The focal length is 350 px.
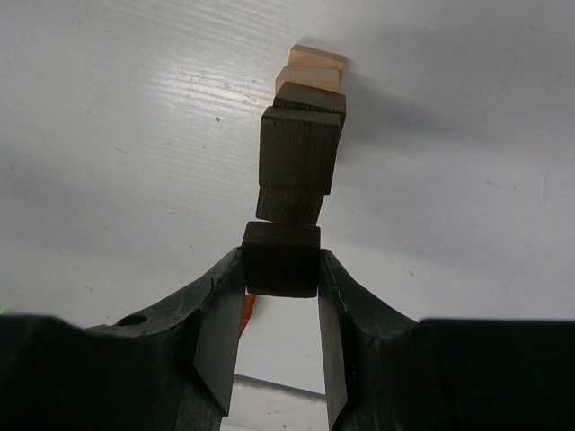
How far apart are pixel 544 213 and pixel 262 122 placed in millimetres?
210

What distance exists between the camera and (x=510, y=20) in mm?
177

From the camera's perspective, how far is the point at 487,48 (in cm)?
18.5

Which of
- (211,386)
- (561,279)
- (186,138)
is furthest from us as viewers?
(561,279)

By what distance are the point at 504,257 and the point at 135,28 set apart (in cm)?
28.8

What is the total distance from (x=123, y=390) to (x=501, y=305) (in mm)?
307

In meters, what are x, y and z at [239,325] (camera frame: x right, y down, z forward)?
(-0.020, 0.041, 0.130)

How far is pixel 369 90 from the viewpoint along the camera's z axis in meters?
0.204

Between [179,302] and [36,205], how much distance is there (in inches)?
10.43

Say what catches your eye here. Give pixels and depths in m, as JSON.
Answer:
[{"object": "narrow wood block tower", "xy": [300, 148], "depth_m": 0.134}, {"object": "small dark brown wooden block", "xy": [281, 255], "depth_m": 0.139}]

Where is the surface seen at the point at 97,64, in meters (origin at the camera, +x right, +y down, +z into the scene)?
(-0.120, -0.091, 0.213)

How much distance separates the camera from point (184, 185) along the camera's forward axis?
10.05 inches

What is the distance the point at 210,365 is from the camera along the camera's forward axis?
8.9 centimetres

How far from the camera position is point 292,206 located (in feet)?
0.489

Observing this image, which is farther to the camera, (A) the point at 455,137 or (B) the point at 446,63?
(A) the point at 455,137

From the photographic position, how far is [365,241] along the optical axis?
26.5cm

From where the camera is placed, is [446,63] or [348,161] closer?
[446,63]

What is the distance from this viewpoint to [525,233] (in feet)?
0.803
